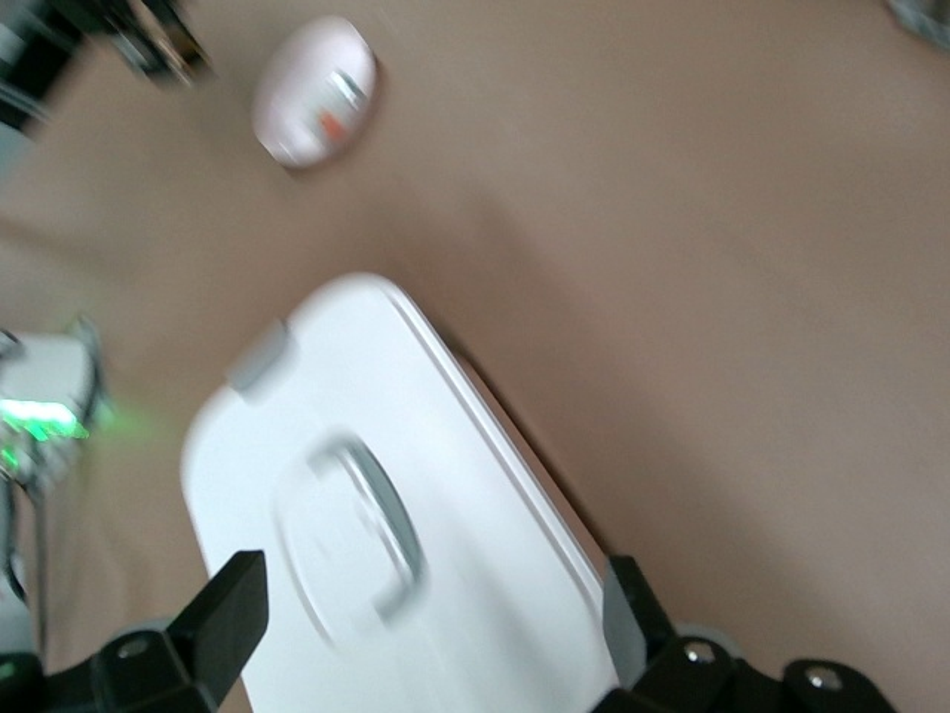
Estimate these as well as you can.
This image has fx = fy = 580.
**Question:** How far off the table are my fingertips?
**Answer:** ~0.295 m.

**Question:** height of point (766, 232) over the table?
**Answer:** ~0.000 m.

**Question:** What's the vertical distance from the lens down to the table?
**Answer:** ~0.442 m.

